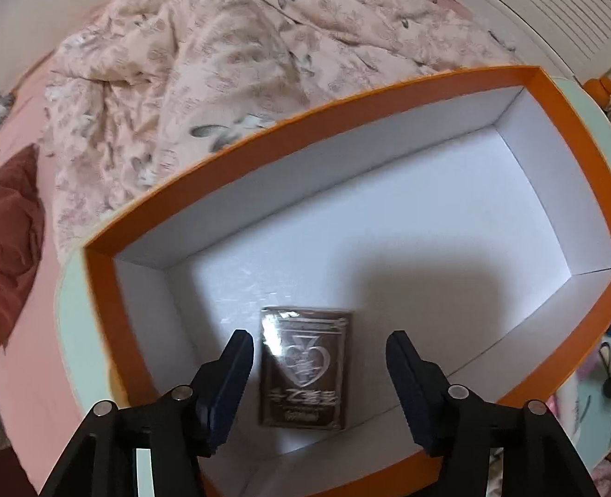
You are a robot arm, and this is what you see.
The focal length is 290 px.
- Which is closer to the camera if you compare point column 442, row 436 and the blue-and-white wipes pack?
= not in this picture
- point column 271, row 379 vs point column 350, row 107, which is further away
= point column 271, row 379
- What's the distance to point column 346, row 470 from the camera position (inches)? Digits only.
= 3
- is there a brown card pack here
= yep
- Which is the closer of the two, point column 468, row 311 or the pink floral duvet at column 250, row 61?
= point column 468, row 311
